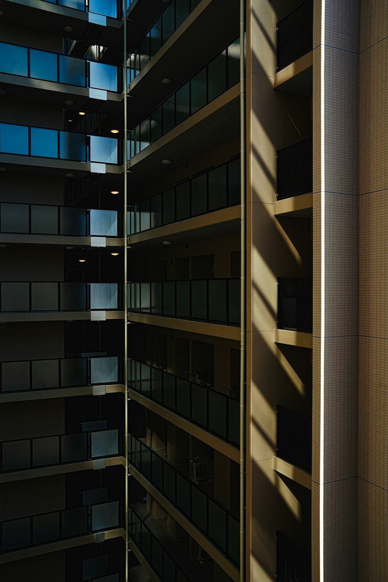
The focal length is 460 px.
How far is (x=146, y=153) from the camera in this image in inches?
543

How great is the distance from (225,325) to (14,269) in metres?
8.87

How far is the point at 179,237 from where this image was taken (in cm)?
1332

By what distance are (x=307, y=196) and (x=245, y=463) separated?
5.06 metres

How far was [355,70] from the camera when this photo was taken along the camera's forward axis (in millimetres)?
7668

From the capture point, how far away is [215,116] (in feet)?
33.5

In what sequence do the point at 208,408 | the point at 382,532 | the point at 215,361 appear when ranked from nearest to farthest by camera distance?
the point at 382,532 < the point at 208,408 < the point at 215,361

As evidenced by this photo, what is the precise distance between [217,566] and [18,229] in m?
11.3

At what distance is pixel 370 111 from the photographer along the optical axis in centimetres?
749

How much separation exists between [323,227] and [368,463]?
12.7ft

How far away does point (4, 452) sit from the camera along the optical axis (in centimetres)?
1444

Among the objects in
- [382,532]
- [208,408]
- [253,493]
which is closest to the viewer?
[382,532]

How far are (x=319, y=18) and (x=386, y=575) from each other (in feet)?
28.6

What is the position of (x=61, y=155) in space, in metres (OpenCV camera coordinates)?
(-4.27, -4.36, 14.97)

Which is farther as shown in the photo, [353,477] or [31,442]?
[31,442]

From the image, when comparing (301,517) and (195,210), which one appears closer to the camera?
(301,517)

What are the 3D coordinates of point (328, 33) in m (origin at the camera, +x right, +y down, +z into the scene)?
(2.13, -4.09, 7.37)

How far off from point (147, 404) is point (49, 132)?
924cm

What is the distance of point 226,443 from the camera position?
981cm

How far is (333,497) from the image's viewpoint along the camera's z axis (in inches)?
292

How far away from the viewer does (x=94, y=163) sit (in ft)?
49.5

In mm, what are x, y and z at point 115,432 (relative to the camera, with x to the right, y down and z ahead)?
(-2655, 4755, 15602)

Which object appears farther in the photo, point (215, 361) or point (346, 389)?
point (215, 361)
